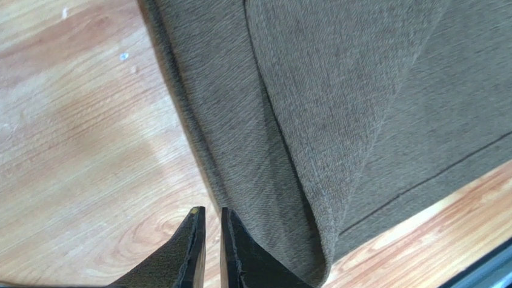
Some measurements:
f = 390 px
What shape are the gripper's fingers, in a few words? Tapered, narrowing towards the tips
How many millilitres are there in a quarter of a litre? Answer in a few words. 250 millilitres
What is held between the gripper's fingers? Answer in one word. Nothing
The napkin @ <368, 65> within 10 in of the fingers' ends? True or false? True
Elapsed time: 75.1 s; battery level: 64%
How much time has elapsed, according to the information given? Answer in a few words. 75.1 s
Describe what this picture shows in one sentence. A dark grey cloth with a folded-over part lies on a light wooden surface, with black gripper fingers at the bottom edge.
